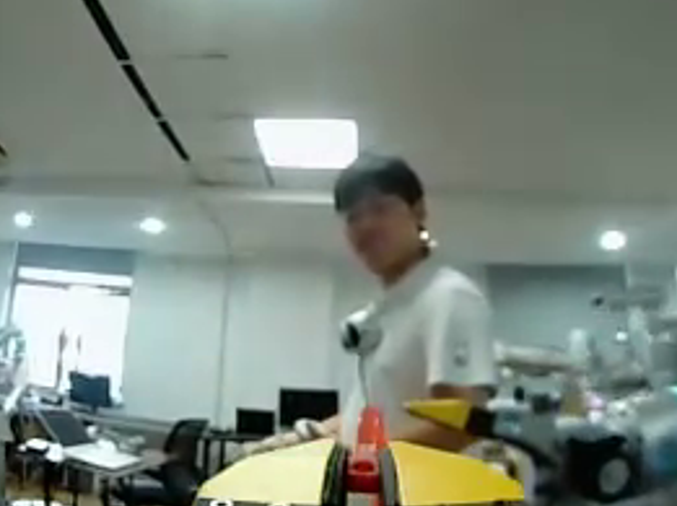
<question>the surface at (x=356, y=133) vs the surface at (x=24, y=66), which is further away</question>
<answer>The surface at (x=356, y=133) is deeper.</answer>
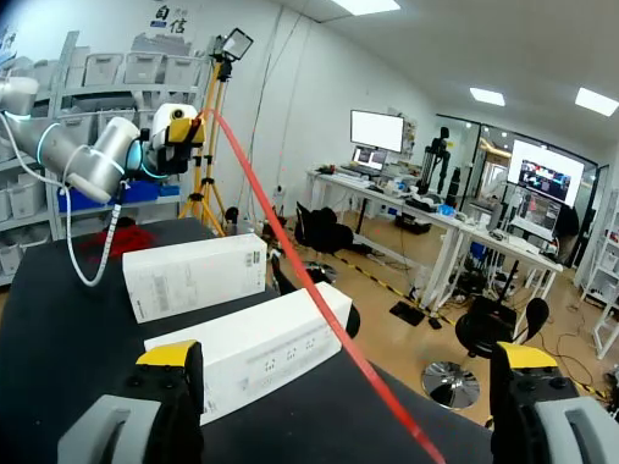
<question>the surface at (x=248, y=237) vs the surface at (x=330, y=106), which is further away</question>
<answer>The surface at (x=330, y=106) is deeper.</answer>
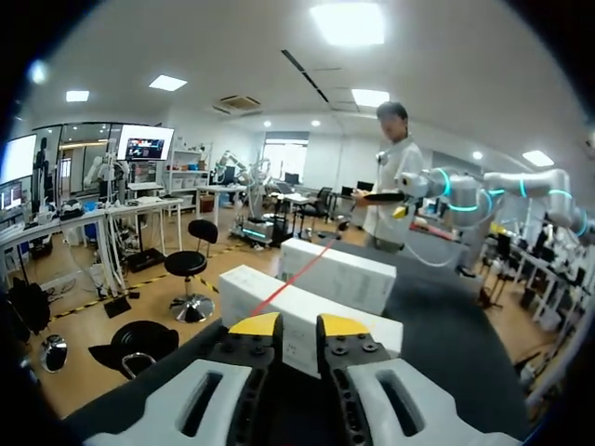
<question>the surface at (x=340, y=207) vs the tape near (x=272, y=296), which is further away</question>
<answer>The surface at (x=340, y=207) is deeper.</answer>
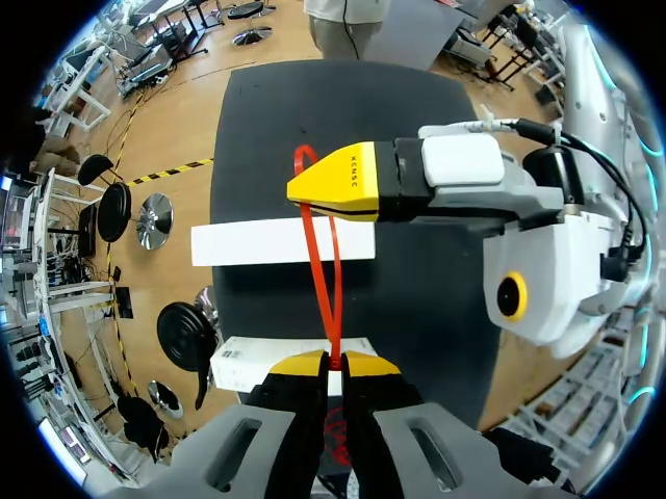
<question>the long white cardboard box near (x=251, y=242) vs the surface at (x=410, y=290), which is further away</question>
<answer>The surface at (x=410, y=290) is deeper.</answer>
